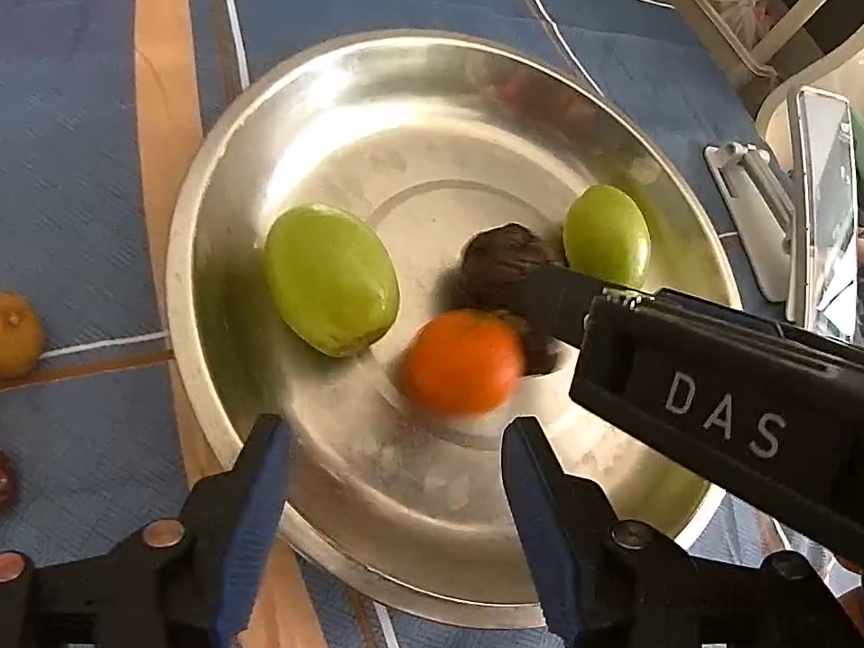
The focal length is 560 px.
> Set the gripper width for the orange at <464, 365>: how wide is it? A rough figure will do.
I'd estimate 4 centimeters.
